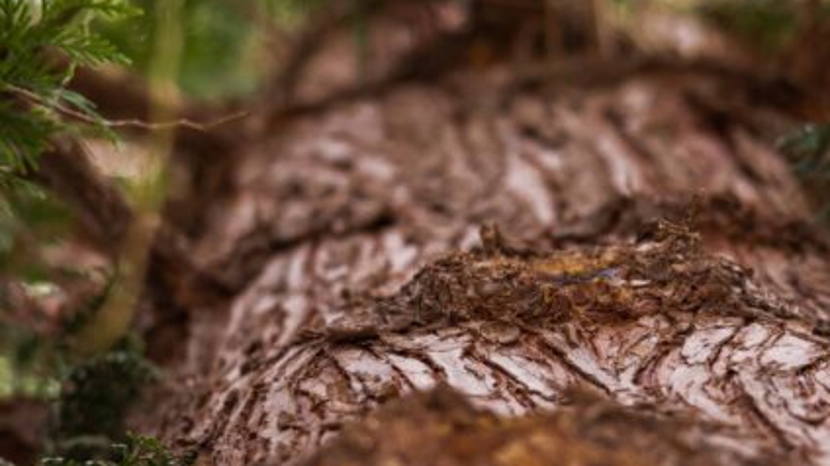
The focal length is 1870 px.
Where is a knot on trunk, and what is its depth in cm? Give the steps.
Pixel: (556, 286)
Opposite edges: (304, 333), (740, 269)
Span in pixels = sqrt((740 - 304)**2 + (333 - 269)**2) = 441 px
Real span ~ 24.0 cm
Depth = focal length * real span / span in pixels = 1870 * 24.0 / 441 = 101.8 cm
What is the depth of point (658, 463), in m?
0.805
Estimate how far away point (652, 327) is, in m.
0.984
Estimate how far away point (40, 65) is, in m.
0.996
